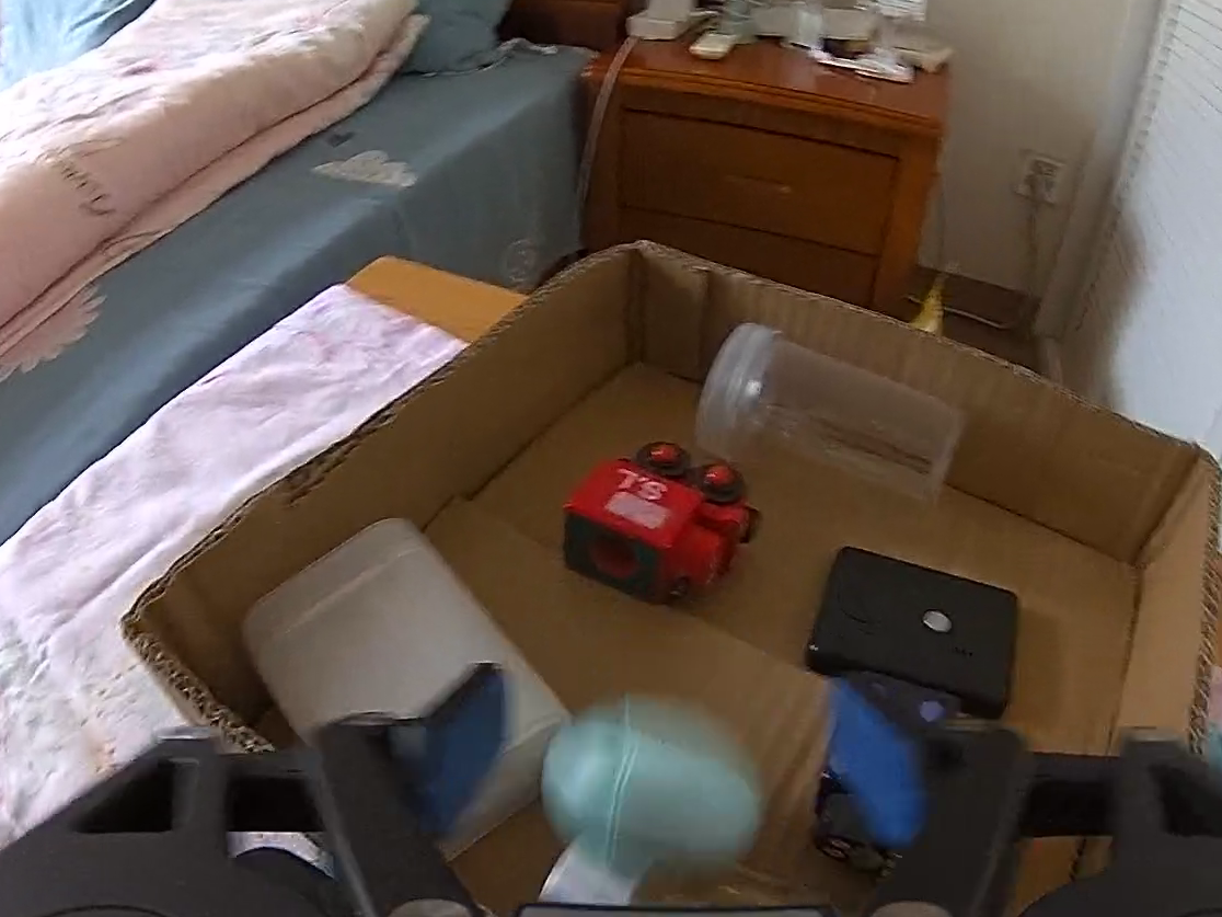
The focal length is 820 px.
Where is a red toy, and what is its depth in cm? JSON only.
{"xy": [661, 538], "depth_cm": 24.7}
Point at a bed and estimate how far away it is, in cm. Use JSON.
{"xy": [152, 182], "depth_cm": 65.6}
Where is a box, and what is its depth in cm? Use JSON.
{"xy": [1172, 512], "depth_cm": 26.4}
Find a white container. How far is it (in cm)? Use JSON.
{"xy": [395, 621], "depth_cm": 20.8}
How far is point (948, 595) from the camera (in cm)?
26.4
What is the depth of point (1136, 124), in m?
1.068
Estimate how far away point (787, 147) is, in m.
0.973
